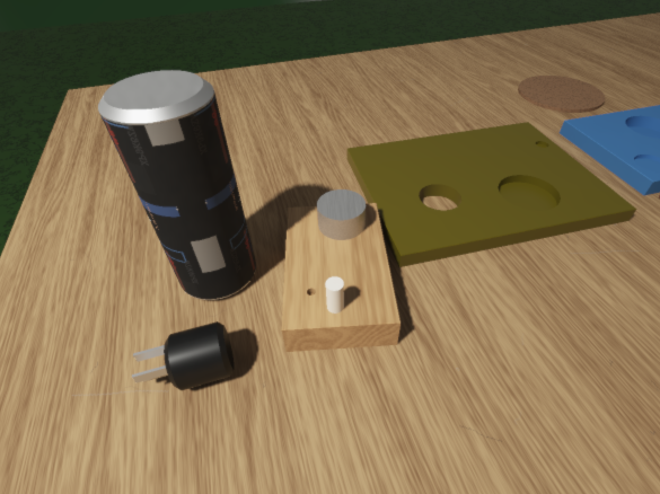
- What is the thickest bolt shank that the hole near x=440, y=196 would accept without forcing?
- Approximately 34 mm
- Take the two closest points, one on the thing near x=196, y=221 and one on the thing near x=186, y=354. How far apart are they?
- Approximately 31 mm
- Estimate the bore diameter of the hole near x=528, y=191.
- Approximately 48 mm
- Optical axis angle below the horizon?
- Approximately 45°
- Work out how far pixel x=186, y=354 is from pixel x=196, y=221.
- Approximately 70 mm
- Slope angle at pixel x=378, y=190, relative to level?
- Approximately 0°
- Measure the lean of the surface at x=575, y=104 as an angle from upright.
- Approximately 88°
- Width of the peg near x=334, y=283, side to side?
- Approximately 10 mm
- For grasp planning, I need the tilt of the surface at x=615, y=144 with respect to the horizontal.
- Approximately 0°
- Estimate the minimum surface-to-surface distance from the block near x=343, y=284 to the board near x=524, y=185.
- Approximately 3 mm
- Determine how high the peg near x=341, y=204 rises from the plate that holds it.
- Approximately 18 mm
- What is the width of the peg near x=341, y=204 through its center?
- Approximately 34 mm
